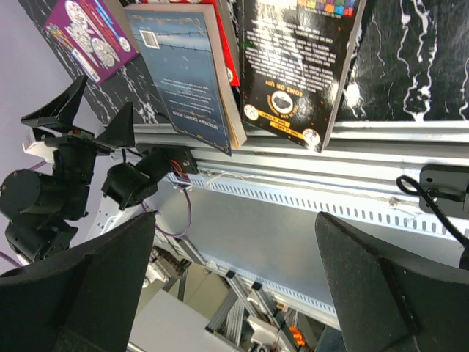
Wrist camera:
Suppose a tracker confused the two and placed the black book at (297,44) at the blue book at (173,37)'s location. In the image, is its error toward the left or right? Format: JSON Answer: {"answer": "left"}
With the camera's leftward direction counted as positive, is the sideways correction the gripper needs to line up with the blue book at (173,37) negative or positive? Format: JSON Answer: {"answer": "positive"}
